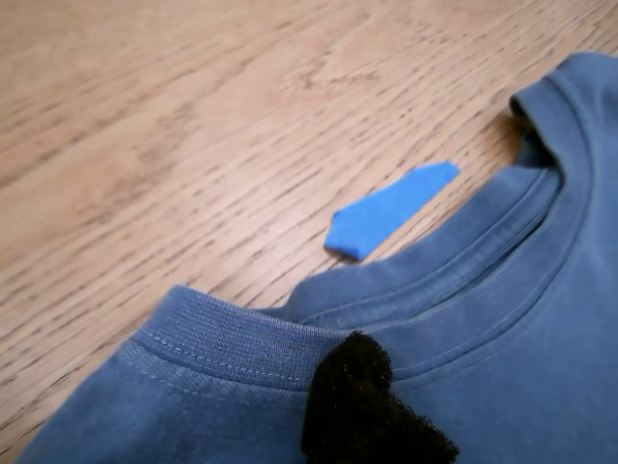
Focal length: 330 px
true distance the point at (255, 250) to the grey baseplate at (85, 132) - Not in frame
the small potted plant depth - No small potted plant in this image
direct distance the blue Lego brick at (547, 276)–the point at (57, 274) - Not visible
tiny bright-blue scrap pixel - (391, 208)
